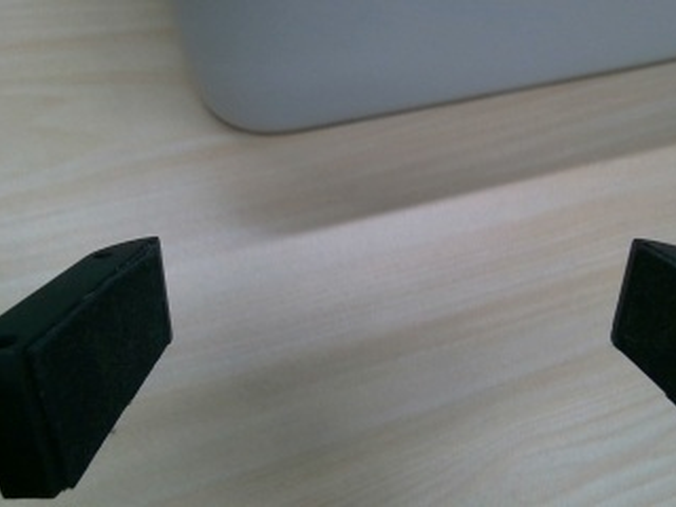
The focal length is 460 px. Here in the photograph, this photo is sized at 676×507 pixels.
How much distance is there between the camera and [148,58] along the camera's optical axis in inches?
7.77

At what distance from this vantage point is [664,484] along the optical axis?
15.3 cm

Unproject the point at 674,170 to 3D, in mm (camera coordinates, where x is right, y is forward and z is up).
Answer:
(158, 207, 39)

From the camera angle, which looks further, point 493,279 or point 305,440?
point 493,279

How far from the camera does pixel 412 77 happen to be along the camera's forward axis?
176 millimetres

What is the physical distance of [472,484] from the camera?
14.7 centimetres

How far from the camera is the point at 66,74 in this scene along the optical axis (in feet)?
0.622

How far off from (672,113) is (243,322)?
0.753 ft

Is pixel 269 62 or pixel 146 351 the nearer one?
pixel 146 351

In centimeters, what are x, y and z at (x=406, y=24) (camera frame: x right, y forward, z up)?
(2.3, 14.9, 7.5)

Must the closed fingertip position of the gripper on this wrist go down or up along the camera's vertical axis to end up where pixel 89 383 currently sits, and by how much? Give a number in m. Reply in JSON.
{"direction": "down", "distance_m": 0.017}

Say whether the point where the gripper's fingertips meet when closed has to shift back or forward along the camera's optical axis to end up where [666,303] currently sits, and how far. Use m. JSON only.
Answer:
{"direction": "back", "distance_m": 0.032}

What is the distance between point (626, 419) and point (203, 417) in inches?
5.81

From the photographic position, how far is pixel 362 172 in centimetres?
18.7

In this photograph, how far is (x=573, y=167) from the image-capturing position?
20.0 cm

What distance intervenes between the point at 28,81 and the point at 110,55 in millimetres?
33

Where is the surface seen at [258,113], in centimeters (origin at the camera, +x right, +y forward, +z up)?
(-3.0, 17.6, 5.3)

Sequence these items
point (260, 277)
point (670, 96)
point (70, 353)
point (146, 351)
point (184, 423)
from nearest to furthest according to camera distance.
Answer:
point (70, 353) < point (146, 351) < point (184, 423) < point (260, 277) < point (670, 96)

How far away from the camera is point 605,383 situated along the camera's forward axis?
0.539ft

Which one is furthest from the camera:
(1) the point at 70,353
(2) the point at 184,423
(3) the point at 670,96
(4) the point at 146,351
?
(3) the point at 670,96

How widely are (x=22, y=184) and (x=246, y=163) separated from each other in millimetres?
80

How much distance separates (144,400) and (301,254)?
70mm

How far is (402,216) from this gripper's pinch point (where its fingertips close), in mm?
74

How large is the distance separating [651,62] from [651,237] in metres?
0.095

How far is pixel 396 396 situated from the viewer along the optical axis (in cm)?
15.5

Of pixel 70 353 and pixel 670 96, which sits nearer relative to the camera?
pixel 70 353

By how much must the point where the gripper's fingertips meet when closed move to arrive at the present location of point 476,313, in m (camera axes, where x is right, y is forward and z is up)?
(0.037, 0.059, -0.021)
